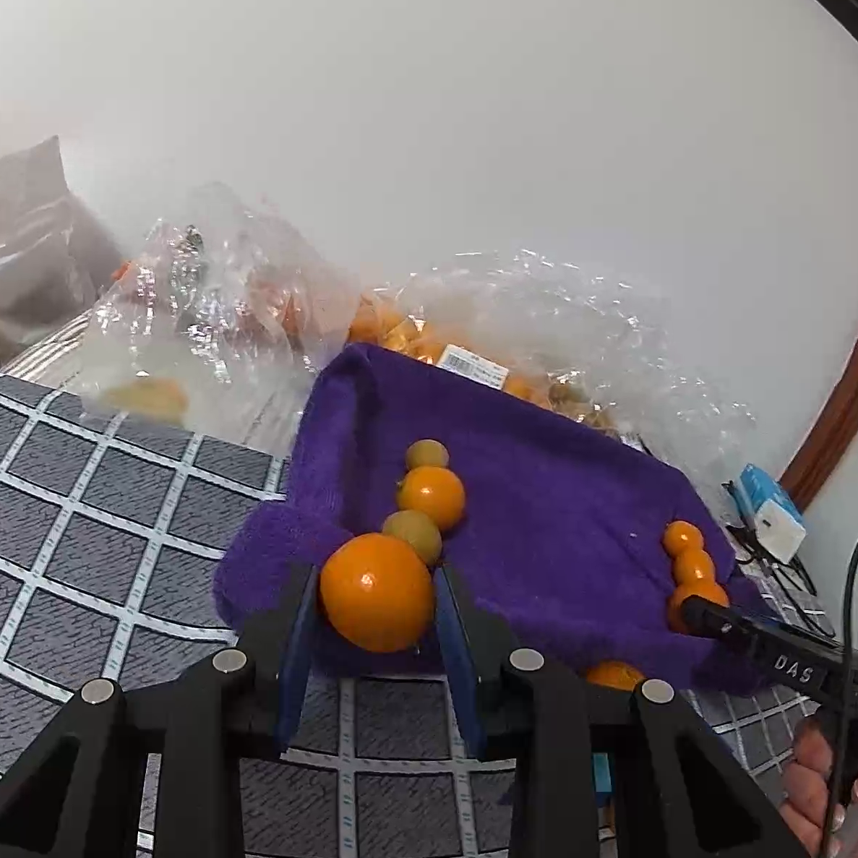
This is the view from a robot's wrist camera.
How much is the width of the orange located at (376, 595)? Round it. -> 0.03 meters.
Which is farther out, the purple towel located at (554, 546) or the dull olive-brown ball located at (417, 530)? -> The purple towel.
